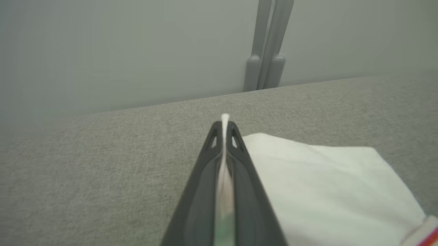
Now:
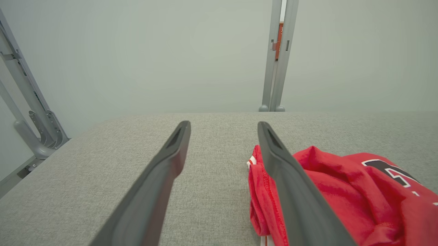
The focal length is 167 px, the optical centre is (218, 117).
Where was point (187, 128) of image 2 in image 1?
moved
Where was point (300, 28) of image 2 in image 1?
out of view
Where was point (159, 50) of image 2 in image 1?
out of view
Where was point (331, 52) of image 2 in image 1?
out of view
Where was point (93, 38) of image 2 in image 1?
out of view
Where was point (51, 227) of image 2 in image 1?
out of view
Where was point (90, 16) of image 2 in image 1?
out of view
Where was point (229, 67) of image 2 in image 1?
out of view
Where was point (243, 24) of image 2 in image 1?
out of view
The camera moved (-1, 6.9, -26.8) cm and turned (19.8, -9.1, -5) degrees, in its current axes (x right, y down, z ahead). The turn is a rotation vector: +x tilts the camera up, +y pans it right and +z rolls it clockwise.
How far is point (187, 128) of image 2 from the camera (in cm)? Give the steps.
In image 1: it moved, so can't triangulate
Depth ≈ 9.7 cm
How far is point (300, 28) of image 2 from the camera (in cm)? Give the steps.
In image 1: out of view, so can't triangulate
Depth ≈ 56.2 cm
